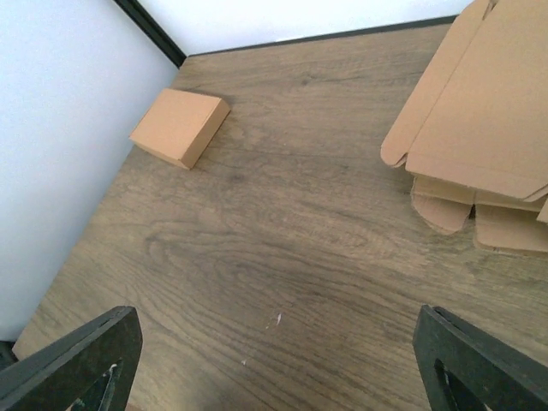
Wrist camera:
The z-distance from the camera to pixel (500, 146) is 313 millimetres.
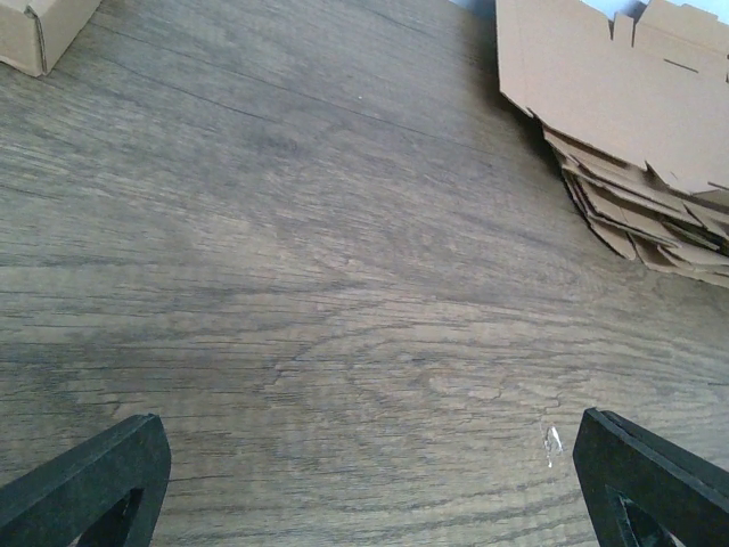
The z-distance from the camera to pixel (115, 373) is 163 millimetres.
